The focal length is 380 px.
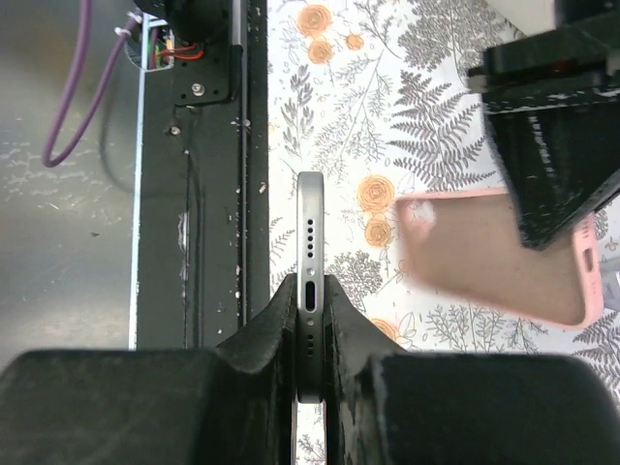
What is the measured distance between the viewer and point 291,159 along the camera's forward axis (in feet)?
1.361

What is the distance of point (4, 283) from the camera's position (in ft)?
1.499

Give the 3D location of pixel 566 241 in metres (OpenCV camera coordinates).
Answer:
(0.122, 0.002, 0.182)

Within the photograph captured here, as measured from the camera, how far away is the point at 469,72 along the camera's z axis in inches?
5.98

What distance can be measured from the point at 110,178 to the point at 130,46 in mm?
170

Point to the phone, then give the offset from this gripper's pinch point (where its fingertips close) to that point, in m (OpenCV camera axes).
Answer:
(310, 232), offset (0.001, -0.020, -0.043)

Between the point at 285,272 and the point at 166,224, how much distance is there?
0.148 m

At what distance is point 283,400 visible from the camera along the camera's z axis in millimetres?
83

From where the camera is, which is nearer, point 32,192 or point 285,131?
point 285,131

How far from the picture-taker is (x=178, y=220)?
42.5cm

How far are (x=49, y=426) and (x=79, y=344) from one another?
479 mm

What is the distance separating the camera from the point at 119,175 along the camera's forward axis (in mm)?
446

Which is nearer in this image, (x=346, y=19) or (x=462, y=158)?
(x=462, y=158)

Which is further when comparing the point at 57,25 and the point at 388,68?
the point at 57,25

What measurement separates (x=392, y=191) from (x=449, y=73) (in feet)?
0.457

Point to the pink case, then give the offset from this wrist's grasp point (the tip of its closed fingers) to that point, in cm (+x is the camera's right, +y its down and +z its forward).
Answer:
(465, 266), offset (9.4, -0.1, 8.1)

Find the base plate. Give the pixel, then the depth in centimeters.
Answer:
[208,195], 42.5 centimeters

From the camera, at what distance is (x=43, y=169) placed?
468mm

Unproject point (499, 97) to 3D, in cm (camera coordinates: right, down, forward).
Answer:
(7.6, -5.7, 15.4)

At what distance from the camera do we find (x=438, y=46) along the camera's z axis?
1.315 ft
